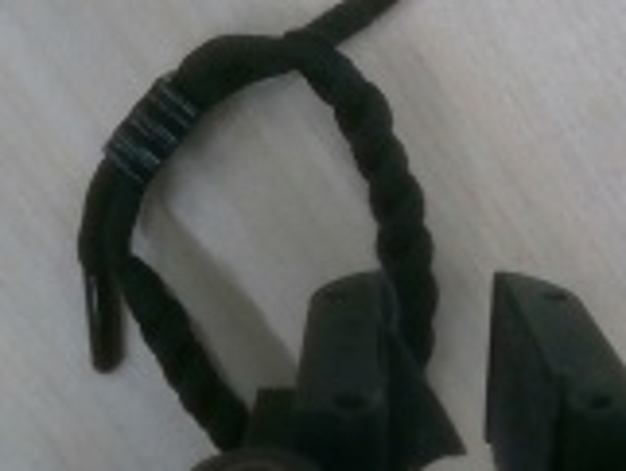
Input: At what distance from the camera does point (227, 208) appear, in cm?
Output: Around 14.0 cm
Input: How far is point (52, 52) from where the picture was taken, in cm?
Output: Around 13.6 cm
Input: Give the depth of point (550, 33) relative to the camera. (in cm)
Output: Around 12.9 cm
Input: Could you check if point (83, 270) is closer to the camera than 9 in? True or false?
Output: True
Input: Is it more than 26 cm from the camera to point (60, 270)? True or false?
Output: False
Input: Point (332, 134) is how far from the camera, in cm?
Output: Around 13.6 cm
